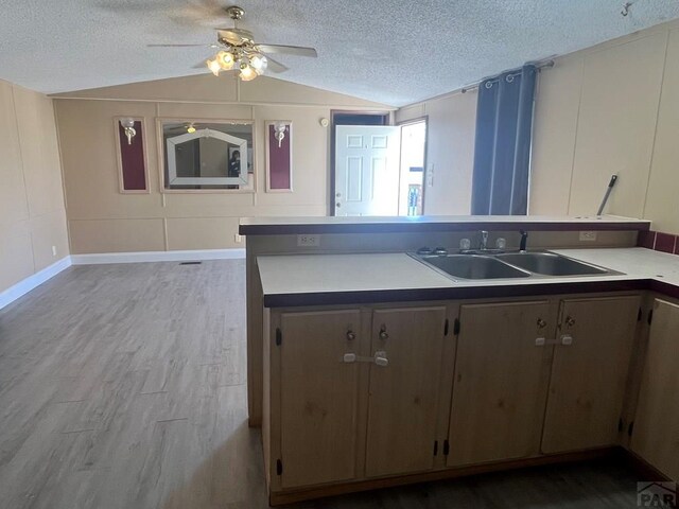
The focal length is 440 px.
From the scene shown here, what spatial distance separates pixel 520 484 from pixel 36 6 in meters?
3.96

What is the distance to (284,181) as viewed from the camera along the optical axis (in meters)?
6.57

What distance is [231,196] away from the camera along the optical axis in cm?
645

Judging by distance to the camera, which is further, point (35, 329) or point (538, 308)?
point (35, 329)

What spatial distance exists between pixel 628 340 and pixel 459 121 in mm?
3460

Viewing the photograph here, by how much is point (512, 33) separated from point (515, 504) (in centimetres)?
296

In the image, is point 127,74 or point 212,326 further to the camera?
point 127,74

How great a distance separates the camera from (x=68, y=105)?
5801mm

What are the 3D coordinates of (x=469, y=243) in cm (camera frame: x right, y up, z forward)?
(73, 6, 247)

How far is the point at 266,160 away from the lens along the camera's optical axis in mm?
6449

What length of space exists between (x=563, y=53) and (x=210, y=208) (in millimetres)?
4801

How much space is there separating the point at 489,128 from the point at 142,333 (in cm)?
370

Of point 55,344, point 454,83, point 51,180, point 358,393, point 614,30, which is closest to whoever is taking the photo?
point 358,393

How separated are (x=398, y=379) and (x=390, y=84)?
427 centimetres

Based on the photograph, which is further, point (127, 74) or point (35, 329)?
point (127, 74)

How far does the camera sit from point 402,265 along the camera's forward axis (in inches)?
84.4

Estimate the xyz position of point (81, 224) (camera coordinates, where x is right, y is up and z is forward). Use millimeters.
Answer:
(-3588, 420, 6102)

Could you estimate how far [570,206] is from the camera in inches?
138

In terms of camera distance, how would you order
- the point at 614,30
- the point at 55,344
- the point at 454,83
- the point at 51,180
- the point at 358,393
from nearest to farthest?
1. the point at 358,393
2. the point at 614,30
3. the point at 55,344
4. the point at 454,83
5. the point at 51,180

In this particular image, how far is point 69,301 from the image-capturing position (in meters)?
4.57

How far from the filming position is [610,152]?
306cm

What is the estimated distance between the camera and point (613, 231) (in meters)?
2.74

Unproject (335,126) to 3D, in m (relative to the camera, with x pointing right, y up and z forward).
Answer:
(-0.05, 1.85, 6.37)
